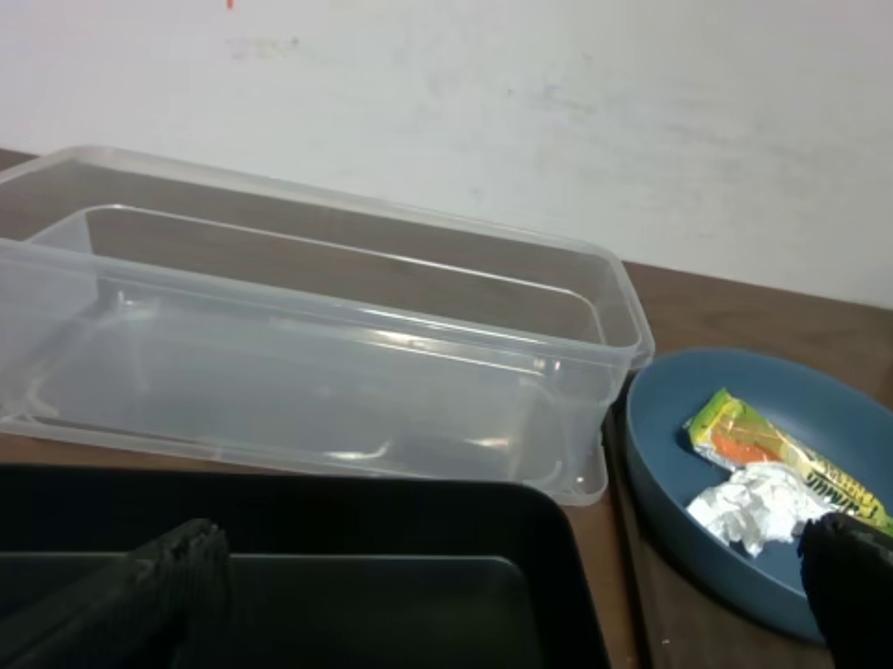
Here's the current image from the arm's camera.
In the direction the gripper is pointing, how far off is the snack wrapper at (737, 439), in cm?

Estimated 23.2 centimeters.

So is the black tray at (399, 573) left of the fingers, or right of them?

Left, I think.

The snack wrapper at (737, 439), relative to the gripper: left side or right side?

Right, judging by the image.

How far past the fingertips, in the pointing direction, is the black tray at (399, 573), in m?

Roughly 0.123 meters.

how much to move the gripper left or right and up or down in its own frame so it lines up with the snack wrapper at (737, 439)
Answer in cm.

Shift 13.7 centimeters to the right and 14.7 centimeters down.

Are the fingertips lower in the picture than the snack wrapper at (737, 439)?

Yes.

